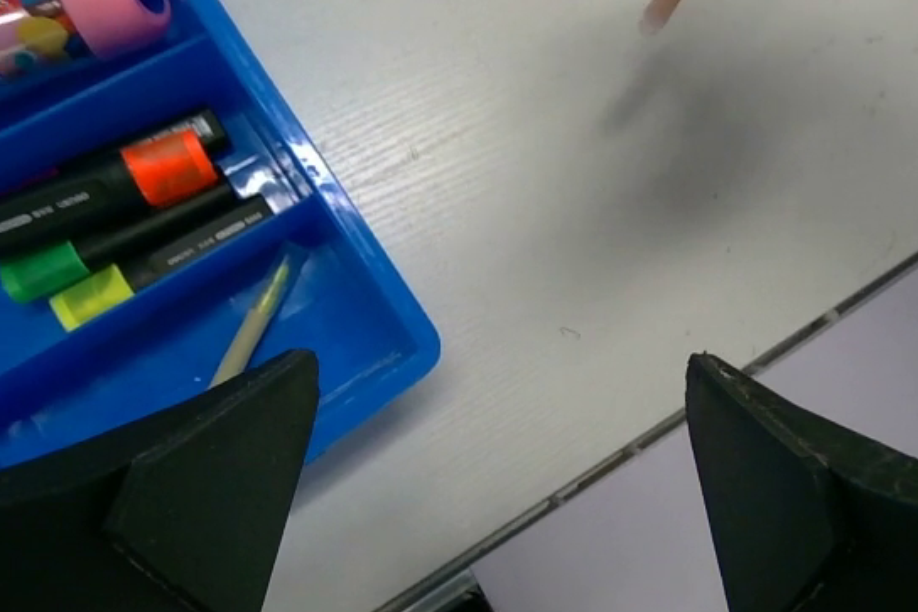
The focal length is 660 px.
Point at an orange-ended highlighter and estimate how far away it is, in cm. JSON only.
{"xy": [157, 172], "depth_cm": 29.8}
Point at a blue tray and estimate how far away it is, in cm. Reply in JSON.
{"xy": [147, 354], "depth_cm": 31.7}
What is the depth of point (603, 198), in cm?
39.5
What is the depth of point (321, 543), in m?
0.335
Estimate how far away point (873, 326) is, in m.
0.437
